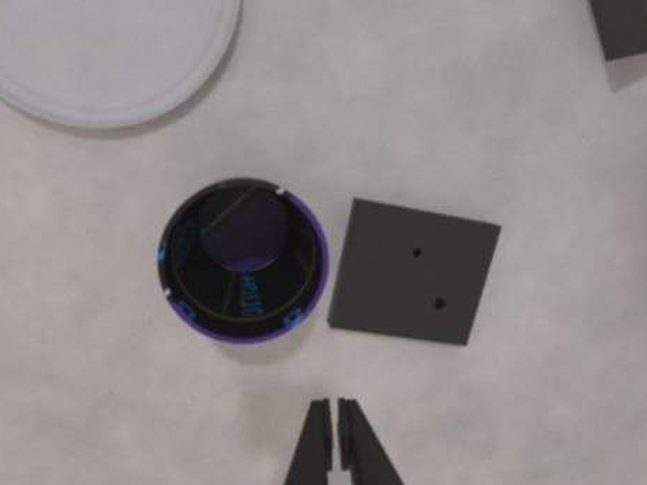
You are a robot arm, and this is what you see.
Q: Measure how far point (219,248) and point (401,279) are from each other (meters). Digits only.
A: 0.101
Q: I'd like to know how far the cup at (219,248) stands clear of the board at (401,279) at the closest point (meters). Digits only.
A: 0.031
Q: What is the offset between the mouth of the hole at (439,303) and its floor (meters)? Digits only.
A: 0.006
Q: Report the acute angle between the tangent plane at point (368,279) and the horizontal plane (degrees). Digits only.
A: 0
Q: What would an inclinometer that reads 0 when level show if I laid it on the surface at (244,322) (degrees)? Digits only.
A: 87
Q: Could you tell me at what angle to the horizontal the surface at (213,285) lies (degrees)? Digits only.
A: 85
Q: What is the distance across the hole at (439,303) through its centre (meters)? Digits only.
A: 0.007
